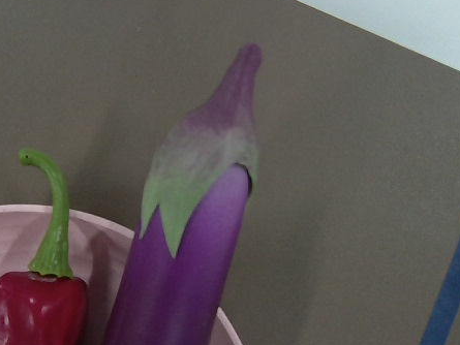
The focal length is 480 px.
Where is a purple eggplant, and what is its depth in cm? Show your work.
Location: (203, 175)
Edge pixels: (138, 229), (232, 256)
Apparent size = sqrt((232 - 138)^2 + (256 - 229)^2) = 98 px
Real size ≈ 3.4 cm
Depth = focal length * real size / apparent size = 480 * 3.4 / 98 = 16.7 cm
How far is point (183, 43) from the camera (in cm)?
23.6
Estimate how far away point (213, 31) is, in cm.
23.7
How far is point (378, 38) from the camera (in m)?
0.24
